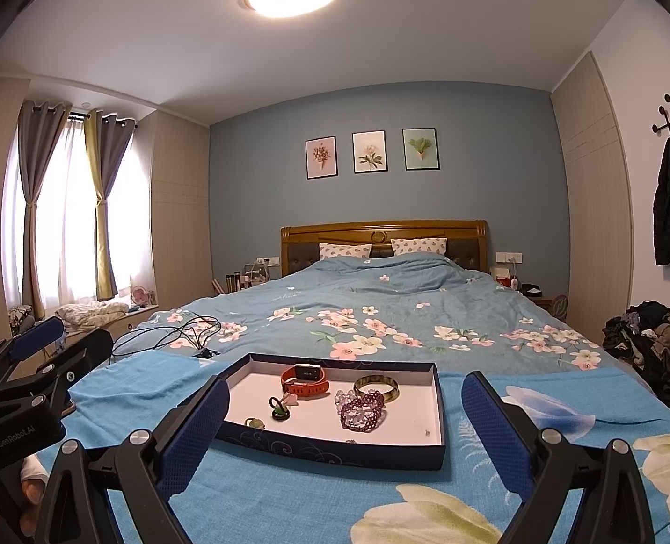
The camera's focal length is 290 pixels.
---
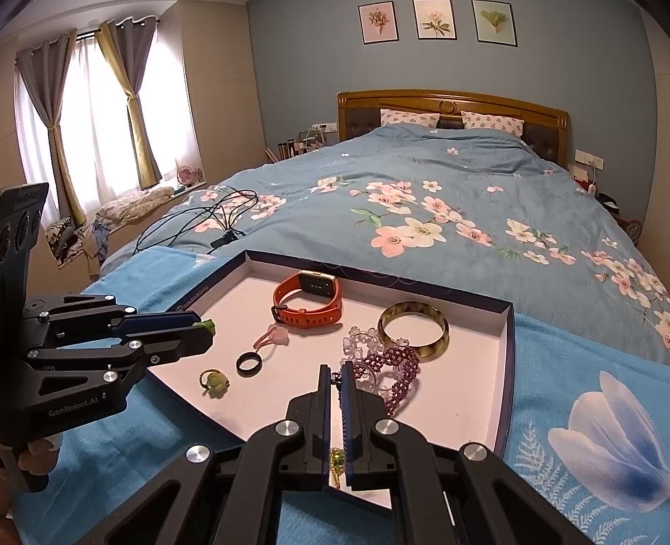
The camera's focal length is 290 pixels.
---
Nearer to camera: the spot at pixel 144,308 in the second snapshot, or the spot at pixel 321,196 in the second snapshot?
The spot at pixel 144,308 in the second snapshot is nearer the lens.
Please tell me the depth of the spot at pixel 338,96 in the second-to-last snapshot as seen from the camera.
That's 242 cm.
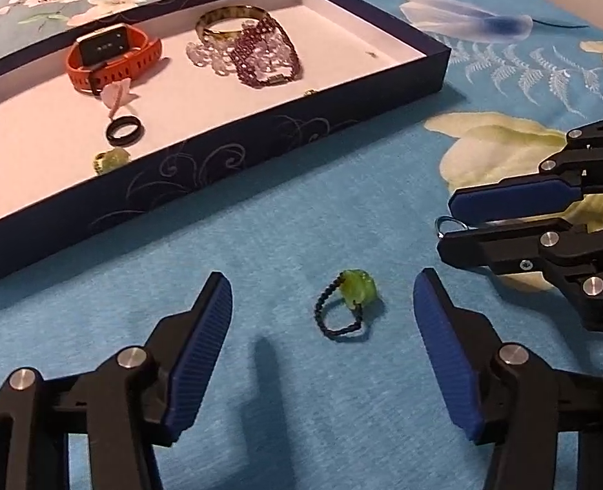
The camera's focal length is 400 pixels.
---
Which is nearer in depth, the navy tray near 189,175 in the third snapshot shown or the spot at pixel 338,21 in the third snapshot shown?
Should be the navy tray near 189,175 in the third snapshot shown.
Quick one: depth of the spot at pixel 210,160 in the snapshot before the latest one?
The camera is 227 cm from the spot at pixel 210,160 in the snapshot before the latest one.
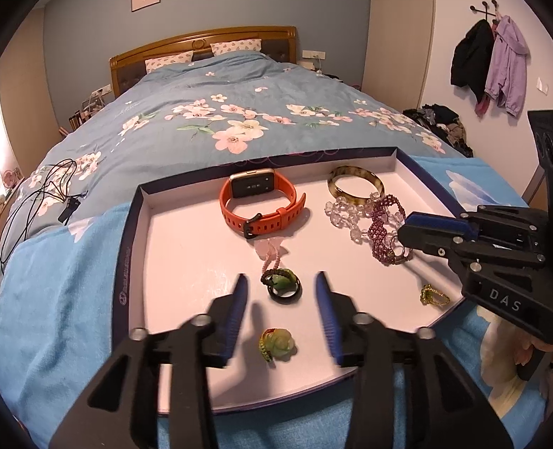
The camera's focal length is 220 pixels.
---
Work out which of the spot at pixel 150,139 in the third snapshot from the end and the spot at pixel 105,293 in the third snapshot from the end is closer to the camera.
Closer: the spot at pixel 105,293 in the third snapshot from the end
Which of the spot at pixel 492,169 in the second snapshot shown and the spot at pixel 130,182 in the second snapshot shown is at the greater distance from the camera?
The spot at pixel 130,182 in the second snapshot shown, by depth.
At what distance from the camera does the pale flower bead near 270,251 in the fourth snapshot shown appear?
It's 16 cm away.
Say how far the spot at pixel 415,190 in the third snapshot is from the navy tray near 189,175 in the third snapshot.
My estimate is 11 cm.
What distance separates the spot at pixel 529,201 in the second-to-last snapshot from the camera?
15 cm or so.
